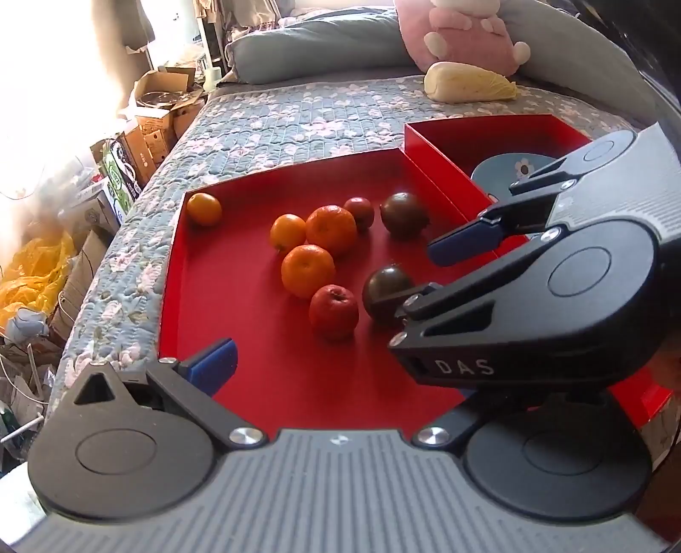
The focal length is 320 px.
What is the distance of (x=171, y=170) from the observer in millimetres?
406

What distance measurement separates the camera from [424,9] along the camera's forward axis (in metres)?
0.54

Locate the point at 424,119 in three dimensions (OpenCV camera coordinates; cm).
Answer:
(13.1, -23.6, 45.7)

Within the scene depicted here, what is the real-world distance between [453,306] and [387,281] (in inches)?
3.82

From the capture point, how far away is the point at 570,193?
0.10 m

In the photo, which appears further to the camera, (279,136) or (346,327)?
(279,136)

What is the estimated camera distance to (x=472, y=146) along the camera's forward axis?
1.072 feet

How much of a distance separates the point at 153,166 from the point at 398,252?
161.5 cm

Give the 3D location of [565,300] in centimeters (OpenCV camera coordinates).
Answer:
(5.0, 0.7, 5.8)

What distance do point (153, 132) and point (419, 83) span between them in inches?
62.09

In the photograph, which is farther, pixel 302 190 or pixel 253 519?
pixel 302 190

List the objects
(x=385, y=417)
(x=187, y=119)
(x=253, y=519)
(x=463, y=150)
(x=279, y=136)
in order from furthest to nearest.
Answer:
(x=187, y=119), (x=279, y=136), (x=463, y=150), (x=385, y=417), (x=253, y=519)

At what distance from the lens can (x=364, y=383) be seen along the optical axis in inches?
7.32

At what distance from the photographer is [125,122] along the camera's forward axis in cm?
116.7

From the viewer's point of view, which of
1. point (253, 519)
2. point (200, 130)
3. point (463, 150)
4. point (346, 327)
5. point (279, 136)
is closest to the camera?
point (253, 519)

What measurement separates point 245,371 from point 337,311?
7.3 centimetres

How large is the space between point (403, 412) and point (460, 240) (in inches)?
4.08

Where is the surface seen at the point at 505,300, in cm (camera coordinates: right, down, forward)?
(4.2, 0.8, 7.4)

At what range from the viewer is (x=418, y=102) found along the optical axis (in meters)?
0.51

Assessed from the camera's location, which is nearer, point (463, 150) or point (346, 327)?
point (346, 327)

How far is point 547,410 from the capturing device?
5.9 centimetres

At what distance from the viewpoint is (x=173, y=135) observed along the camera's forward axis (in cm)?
161.4

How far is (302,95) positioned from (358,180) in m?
0.37
